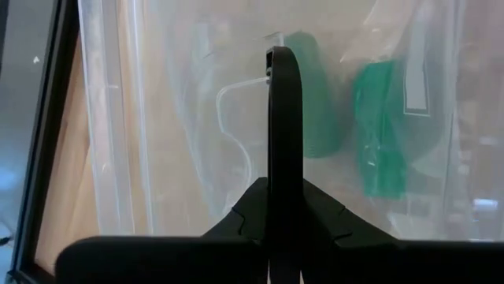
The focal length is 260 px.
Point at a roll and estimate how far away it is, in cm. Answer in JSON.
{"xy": [316, 94], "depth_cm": 25.7}
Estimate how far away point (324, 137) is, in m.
0.262
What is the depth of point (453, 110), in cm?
22.6
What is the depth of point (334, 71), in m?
0.248
